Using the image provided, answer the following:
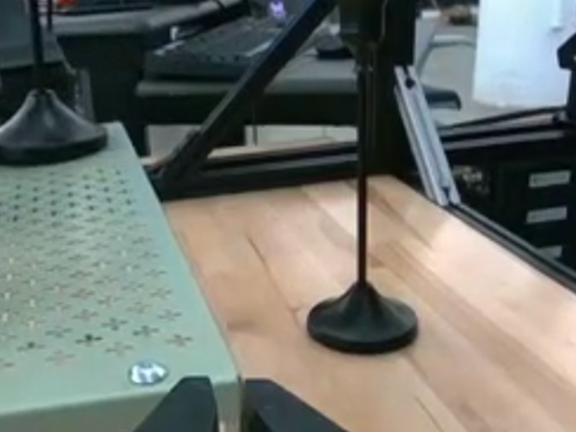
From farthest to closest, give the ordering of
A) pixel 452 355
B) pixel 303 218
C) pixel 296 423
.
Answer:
pixel 303 218
pixel 452 355
pixel 296 423

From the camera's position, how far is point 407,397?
42.5 cm

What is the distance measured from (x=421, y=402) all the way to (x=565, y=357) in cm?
10.0

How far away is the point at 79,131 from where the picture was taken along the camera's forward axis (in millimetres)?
399

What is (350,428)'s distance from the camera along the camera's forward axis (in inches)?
15.90

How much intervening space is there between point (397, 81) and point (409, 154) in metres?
0.07

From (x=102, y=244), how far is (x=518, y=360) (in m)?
0.29

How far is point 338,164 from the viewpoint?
83.7 centimetres

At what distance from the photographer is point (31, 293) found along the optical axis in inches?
8.77

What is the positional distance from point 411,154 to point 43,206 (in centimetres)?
57.2

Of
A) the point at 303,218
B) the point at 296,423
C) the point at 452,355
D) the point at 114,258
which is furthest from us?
the point at 303,218

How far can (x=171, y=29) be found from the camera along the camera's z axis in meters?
1.14

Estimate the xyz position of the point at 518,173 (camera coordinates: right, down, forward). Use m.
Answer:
(0.241, -0.043, 0.880)

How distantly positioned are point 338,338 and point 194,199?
0.34m

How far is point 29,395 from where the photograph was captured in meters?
0.17

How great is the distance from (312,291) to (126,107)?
24.18 inches

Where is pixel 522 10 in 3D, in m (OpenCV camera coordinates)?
(0.968, -0.860, 3.519)

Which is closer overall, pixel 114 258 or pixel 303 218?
pixel 114 258

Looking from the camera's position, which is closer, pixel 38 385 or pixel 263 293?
pixel 38 385

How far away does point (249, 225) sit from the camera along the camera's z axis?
703 millimetres

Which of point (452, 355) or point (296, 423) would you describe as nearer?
point (296, 423)

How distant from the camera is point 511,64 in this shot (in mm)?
3597

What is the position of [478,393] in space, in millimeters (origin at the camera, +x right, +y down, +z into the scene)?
(101, 96, 429)
